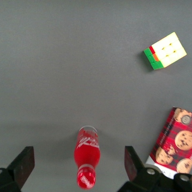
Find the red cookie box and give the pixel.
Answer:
(181, 142)

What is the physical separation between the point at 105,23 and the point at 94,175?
0.336 m

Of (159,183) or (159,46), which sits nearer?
(159,183)

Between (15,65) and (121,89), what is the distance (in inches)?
10.93

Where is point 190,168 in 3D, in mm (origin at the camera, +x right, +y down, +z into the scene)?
(229, 177, 384)

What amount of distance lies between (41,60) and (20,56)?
5.4cm

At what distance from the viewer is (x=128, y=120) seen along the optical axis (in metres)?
0.407

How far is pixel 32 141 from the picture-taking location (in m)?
0.404

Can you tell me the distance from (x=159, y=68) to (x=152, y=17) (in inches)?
5.09

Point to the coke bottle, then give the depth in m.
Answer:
(87,160), 0.262 m

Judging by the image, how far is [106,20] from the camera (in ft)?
1.249

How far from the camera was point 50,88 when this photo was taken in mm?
392

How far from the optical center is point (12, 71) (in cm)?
38.4

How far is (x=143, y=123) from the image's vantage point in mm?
409

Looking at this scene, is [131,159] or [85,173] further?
[85,173]

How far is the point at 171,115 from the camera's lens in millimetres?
398

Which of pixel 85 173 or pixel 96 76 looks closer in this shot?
pixel 85 173

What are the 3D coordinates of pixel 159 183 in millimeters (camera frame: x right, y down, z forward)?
(37, 51, 90)

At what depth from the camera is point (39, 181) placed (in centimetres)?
41.5
